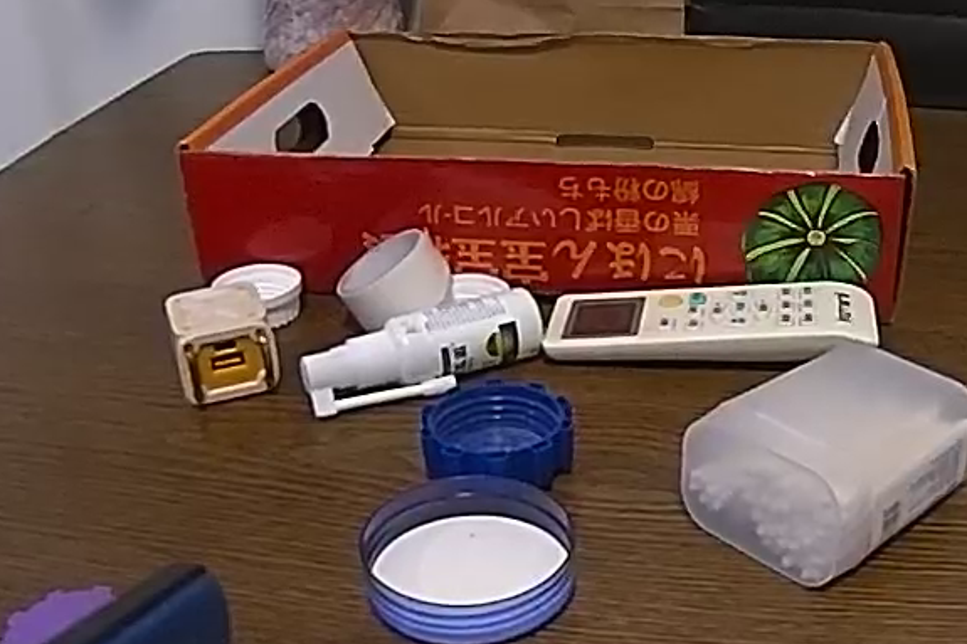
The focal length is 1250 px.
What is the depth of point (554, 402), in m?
0.439
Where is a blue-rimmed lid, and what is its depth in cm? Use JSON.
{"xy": [466, 559], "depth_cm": 38.0}
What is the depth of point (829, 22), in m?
0.821
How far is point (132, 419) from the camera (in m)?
0.464
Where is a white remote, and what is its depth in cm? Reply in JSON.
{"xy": [715, 323], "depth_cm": 49.7}
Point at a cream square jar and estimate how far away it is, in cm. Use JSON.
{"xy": [219, 357], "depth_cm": 47.0}
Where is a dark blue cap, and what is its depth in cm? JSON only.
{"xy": [496, 432], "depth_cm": 44.4}
